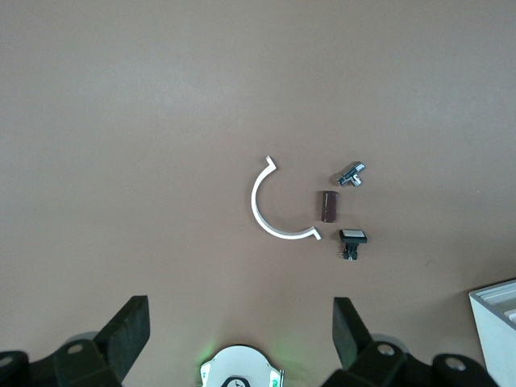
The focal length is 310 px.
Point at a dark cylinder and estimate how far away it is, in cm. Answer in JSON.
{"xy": [328, 215], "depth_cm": 62.7}
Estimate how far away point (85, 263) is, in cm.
70.0
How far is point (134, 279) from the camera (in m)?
0.704
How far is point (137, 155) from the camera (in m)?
0.645
